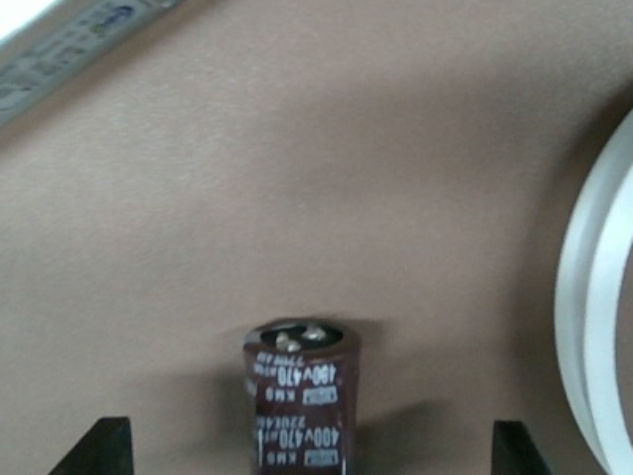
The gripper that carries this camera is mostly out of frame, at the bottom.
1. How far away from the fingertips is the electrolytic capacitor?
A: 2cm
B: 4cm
A
